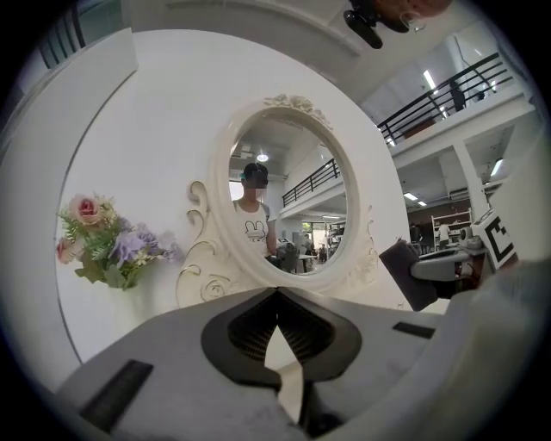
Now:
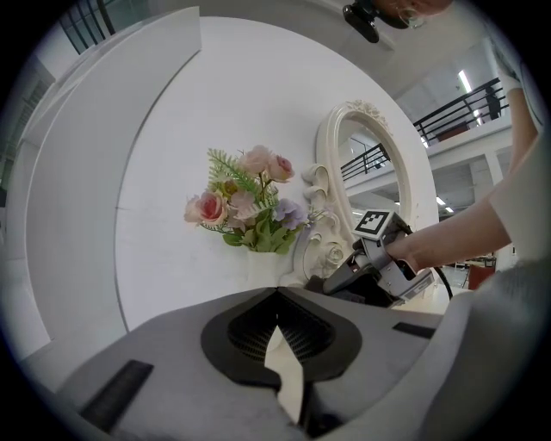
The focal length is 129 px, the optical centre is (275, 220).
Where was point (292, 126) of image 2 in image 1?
[187, 138]
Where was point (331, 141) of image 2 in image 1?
[221, 147]
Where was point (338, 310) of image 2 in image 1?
on the gripper
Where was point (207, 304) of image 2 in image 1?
on the gripper
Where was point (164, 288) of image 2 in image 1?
out of view
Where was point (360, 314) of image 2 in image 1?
on the gripper
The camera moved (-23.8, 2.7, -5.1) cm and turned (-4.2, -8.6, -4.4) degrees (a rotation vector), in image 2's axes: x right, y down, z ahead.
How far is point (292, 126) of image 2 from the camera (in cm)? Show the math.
Same point in image 1: (187, 138)
Lens distortion: too large to triangulate
Depth by eye ≈ 35.8 cm
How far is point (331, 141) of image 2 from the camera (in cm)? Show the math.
Same point in image 1: (221, 147)
Lens distortion: too large to triangulate
Depth by eye ≈ 33.1 cm
